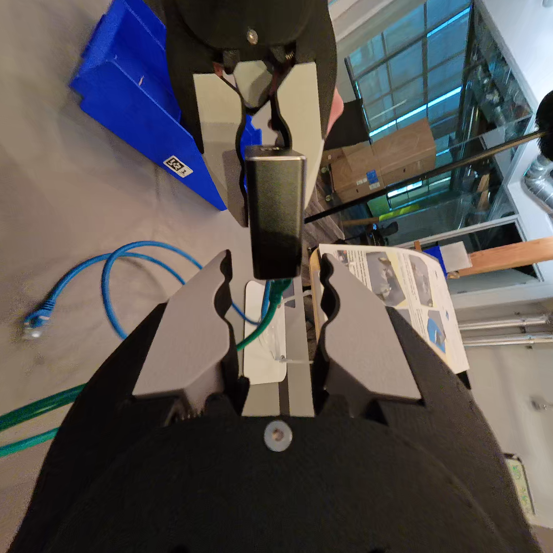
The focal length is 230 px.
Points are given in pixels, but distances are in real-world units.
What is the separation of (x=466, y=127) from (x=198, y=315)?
6.68m

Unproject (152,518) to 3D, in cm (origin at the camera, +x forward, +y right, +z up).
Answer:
(3.9, -2.1, -4.1)

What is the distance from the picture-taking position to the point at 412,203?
4.97m

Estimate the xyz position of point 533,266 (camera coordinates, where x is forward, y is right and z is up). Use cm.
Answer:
(303.6, 336.4, 13.0)

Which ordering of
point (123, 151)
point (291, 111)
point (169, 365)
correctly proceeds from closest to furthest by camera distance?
point (169, 365), point (291, 111), point (123, 151)

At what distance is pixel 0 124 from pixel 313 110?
13.15 inches

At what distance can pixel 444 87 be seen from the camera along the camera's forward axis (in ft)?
15.65

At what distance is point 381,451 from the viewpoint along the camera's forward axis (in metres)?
0.05

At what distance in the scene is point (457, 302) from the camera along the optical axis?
10.998ft

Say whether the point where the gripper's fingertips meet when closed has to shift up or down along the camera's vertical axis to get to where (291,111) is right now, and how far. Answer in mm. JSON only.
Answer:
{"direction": "up", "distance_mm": 89}

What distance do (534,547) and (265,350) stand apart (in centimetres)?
52.1

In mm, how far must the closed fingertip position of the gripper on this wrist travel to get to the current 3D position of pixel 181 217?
334

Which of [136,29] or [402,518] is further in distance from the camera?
[136,29]

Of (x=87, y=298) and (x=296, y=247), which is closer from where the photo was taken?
(x=296, y=247)

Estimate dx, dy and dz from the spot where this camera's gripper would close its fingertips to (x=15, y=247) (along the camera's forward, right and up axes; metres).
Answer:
(0.082, -0.264, 0.014)

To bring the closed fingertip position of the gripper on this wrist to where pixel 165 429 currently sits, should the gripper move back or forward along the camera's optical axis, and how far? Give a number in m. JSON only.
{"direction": "back", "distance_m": 0.102}

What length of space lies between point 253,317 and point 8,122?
452mm

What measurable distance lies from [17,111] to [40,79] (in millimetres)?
63

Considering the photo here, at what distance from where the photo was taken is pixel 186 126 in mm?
467

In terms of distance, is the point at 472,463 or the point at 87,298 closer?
the point at 472,463

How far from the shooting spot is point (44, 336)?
0.24 metres

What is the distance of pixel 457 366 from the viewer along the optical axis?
530mm

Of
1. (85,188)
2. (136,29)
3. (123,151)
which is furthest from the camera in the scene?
(136,29)

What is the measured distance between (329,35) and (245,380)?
453 mm

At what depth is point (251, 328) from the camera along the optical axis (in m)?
0.52

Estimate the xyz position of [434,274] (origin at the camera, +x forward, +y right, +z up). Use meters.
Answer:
(0.604, 0.412, 0.005)

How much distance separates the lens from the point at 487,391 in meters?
3.40
